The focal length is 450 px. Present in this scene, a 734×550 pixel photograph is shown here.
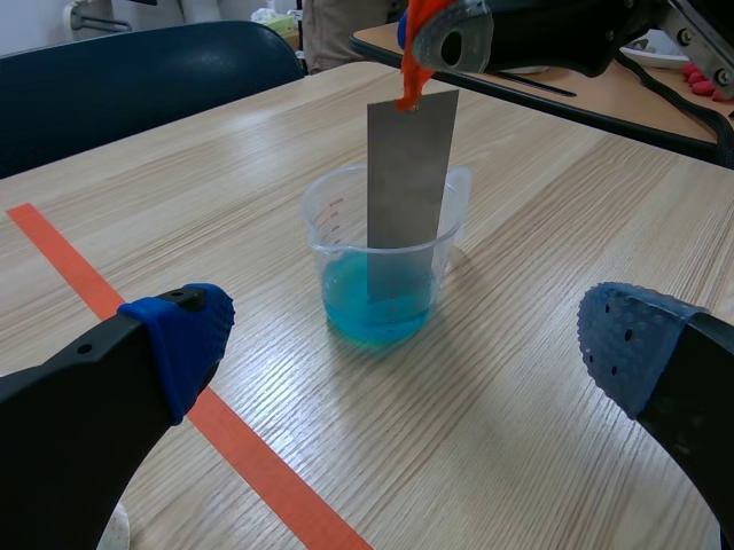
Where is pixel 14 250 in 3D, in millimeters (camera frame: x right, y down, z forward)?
(-287, -27, 359)

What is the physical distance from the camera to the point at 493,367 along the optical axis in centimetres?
28.2

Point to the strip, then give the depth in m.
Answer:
(411,172), 0.229 m

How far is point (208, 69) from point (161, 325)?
23.98 inches

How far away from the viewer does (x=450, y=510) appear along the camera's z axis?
0.715ft

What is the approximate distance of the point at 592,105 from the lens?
0.585 metres

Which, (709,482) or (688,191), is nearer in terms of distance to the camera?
(709,482)

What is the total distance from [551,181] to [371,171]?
0.291 metres

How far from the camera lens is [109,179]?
0.441 m

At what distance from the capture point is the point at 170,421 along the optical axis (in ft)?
0.311

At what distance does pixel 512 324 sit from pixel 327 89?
1.500 feet

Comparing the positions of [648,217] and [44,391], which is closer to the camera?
[44,391]

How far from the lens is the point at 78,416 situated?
69mm

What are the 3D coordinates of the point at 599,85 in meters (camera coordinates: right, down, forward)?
(0.330, -0.287, 0.643)

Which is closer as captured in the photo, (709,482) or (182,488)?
(709,482)

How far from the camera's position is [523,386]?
0.889 ft

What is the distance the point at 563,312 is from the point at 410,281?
0.129 metres

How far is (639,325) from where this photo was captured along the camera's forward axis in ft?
0.292
